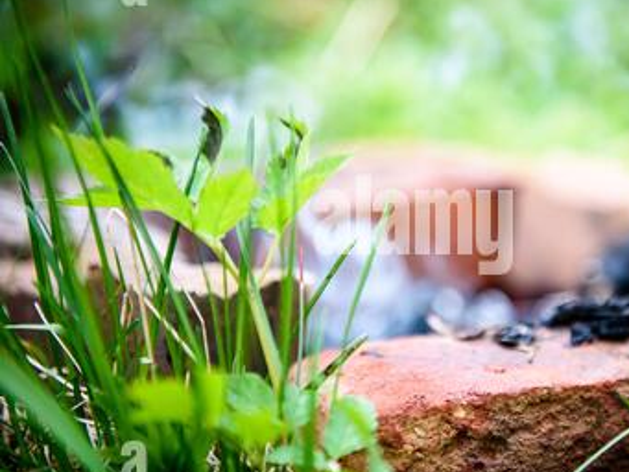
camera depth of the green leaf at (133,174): 45 centimeters
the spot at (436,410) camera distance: 52 centimeters
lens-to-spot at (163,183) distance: 45 centimeters
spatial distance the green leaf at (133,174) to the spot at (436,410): 18 centimeters
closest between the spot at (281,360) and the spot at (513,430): the spot at (281,360)
